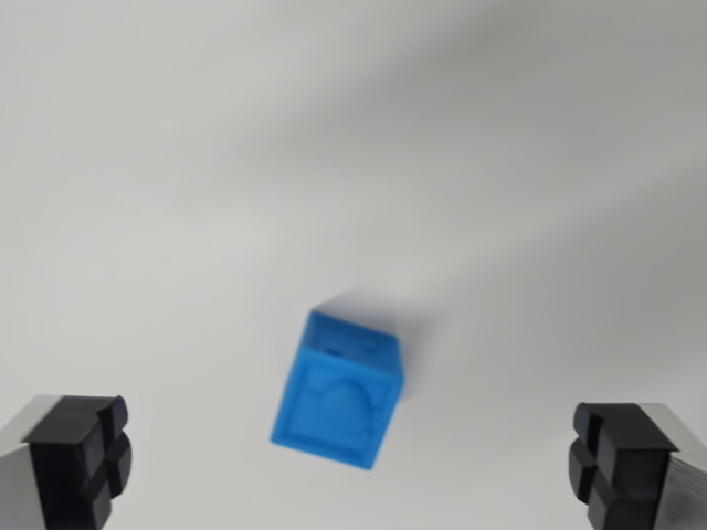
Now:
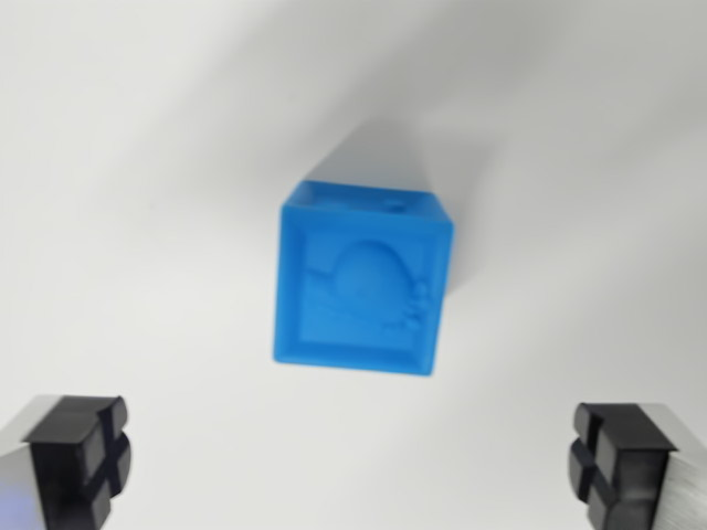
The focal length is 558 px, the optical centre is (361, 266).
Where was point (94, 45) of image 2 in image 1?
[190, 198]
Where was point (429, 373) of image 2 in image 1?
[369, 468]
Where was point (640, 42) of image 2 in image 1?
[548, 272]
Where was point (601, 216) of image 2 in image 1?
[505, 374]
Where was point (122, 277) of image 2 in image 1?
[168, 349]
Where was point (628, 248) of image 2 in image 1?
[519, 398]
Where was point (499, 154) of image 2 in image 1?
[446, 320]
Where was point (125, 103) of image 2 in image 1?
[202, 238]
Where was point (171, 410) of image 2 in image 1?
[179, 447]
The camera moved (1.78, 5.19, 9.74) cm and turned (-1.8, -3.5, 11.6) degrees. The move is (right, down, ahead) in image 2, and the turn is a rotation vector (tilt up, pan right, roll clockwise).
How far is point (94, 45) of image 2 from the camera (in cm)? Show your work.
In image 1: (190, 198)
Lens distortion: small
With the camera's turn undone = (190, 198) rotated by (1.8, 3.5, -11.6) degrees = (214, 214)
Shift in y = 214 - 45 = 169 px
Pixels from centre = 214 - 266 = -52 px
Depth = (focal length * move down - pixels from centre * move ahead) / shift = (558 * 5.19 - (-52) * 9.74) / 169 = (2896.02 - (-506.48)) / 169 = 3402.5 / 169 = 20.1 cm
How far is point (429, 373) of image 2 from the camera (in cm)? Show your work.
In image 1: (369, 468)
Lens distortion: small
With the camera's turn undone = (369, 468) rotated by (1.8, 3.5, -11.6) degrees = (441, 440)
Shift in y = 440 - 373 = 67 px
Pixels from centre = 440 - 266 = 174 px
Depth = (focal length * move down - pixels from centre * move ahead) / shift = (558 * 5.19 - 174 * 9.74) / 67 = (2896.02 - 1694.76) / 67 = 1201.26 / 67 = 17.9 cm
